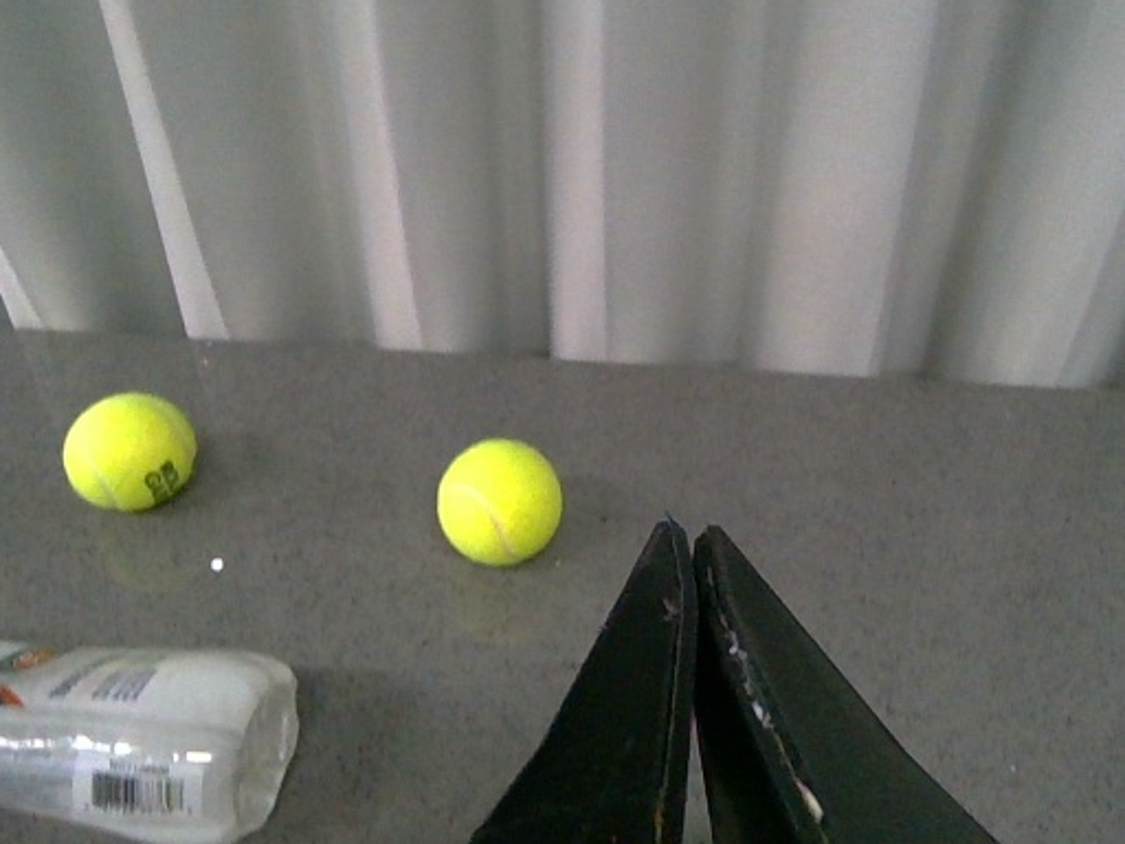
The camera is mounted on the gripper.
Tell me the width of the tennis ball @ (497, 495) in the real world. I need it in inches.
2.6 inches
